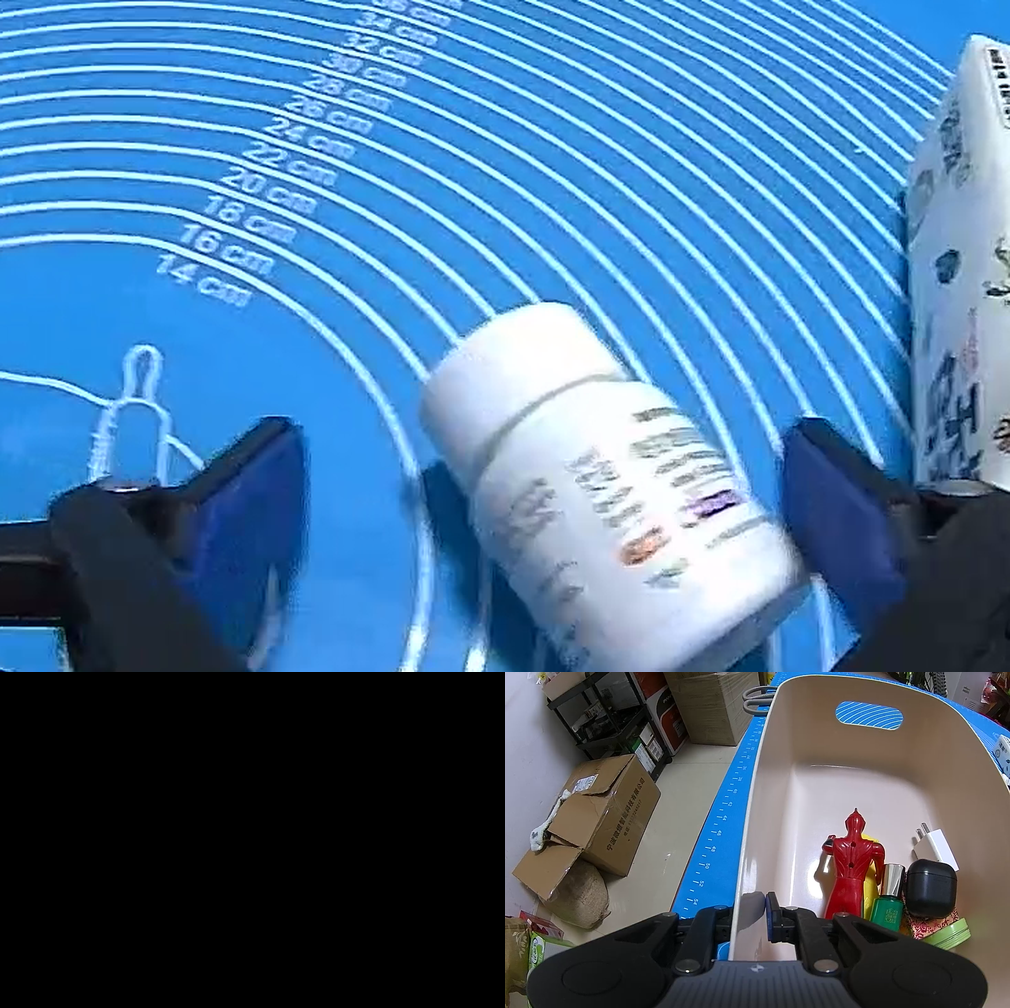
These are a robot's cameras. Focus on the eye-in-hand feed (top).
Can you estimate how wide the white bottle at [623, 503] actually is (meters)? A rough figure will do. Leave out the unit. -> 0.04
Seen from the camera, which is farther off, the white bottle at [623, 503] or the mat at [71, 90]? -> mat
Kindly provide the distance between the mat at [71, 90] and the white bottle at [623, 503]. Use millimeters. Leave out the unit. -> 172
